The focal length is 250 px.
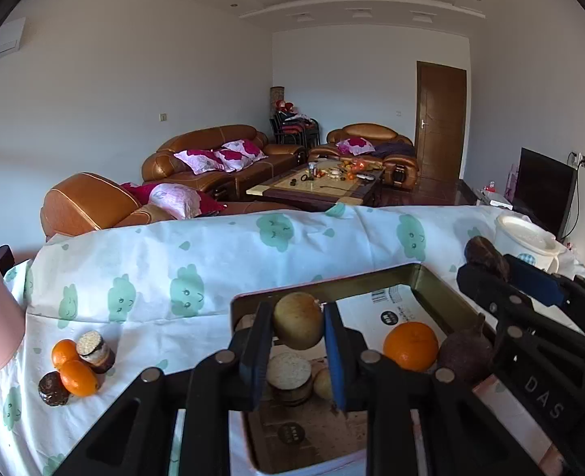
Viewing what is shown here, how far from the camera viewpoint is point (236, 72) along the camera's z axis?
312.4cm

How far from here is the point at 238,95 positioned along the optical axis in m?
3.318

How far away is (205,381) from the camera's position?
0.208ft

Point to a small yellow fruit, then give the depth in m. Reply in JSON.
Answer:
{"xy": [322, 384], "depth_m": 0.150}

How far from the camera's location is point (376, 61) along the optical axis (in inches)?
127.64

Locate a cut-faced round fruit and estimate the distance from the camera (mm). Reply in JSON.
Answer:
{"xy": [288, 376], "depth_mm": 150}

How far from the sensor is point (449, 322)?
0.656 feet

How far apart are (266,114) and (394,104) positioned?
2.253 metres

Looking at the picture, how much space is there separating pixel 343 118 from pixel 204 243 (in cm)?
429.9

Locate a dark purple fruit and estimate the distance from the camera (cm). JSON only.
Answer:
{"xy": [465, 353], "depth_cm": 13.4}

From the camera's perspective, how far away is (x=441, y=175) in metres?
3.709

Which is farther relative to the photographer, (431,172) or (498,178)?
(431,172)

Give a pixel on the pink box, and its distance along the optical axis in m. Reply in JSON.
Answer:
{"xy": [325, 290], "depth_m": 0.229}

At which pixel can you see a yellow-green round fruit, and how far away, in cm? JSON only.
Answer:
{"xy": [298, 319], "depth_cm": 10.4}

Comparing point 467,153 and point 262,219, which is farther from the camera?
point 467,153

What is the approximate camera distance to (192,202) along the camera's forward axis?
4.140 ft

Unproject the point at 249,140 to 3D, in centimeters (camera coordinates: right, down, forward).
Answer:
(-61.1, -137.1, 326.4)

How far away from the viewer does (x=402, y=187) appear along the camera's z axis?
3.038m

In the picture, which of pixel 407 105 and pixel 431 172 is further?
pixel 431 172

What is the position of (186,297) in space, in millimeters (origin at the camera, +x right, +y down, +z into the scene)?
(-120, 66, 255)

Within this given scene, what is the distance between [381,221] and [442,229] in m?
0.095
